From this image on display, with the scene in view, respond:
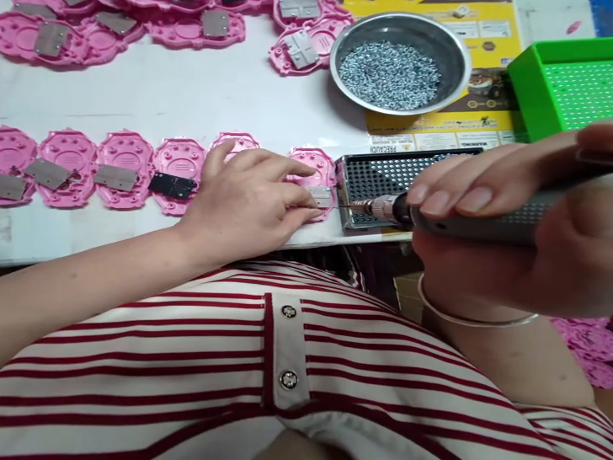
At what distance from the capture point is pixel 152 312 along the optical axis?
15.7cm

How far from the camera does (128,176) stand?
224 millimetres

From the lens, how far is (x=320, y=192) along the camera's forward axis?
10.16 inches

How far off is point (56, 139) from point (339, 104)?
11.06 inches

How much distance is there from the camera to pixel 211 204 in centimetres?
18.4

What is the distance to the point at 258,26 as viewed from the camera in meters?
0.252

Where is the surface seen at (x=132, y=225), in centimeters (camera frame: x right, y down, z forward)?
(-16.8, -0.6, 24.1)

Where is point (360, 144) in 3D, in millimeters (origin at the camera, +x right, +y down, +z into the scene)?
(53, -114, 273)

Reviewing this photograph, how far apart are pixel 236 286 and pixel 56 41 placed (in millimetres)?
331

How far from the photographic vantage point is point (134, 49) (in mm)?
231

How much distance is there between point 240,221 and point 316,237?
4.33 inches

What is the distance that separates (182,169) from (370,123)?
201mm

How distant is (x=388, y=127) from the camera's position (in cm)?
28.2

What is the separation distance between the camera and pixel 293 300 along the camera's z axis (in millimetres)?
196

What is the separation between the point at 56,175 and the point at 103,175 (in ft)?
0.137

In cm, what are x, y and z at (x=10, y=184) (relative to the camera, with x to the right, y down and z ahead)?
(-26.7, -5.4, 20.8)

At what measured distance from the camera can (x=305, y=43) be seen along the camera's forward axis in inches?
9.70
